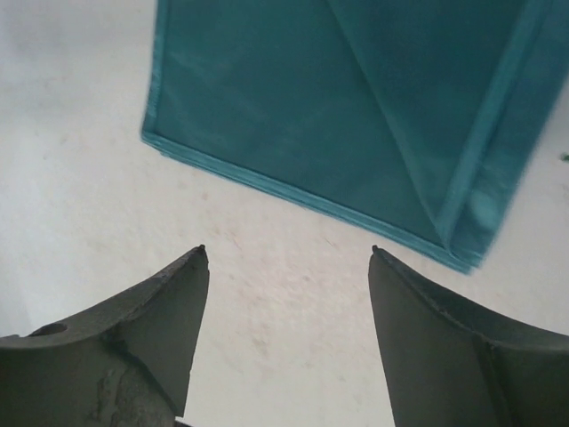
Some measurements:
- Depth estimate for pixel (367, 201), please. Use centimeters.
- Roughly 22.2 centimeters.
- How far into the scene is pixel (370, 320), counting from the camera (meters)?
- Roughly 0.246 meters.
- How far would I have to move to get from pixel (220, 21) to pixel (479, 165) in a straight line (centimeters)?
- Roughly 17.3 centimeters.
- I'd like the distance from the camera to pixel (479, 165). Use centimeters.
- Roughly 19.0 centimeters.
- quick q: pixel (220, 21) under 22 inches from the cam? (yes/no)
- Yes.
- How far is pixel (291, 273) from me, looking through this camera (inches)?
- Roughly 10.3 inches.
